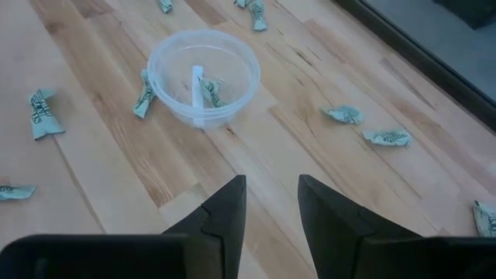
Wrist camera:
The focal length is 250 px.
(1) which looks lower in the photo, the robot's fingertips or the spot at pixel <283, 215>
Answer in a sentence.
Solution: The spot at pixel <283, 215> is lower in the photo.
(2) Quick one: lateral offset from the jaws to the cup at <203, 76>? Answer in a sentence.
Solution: The side offset from the fingertips to the cup at <203, 76> works out to 6.6 cm left.
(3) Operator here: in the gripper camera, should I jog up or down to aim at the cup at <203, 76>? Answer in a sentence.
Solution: To point straight at the cup at <203, 76>, the robot's hand shifts in its camera picture up.
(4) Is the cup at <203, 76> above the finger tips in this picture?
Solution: Yes.
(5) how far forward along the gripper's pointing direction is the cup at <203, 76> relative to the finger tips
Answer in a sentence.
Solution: The forward offset of the cup at <203, 76> from the gripper's fingertips along the tool axis is 21.1 cm.
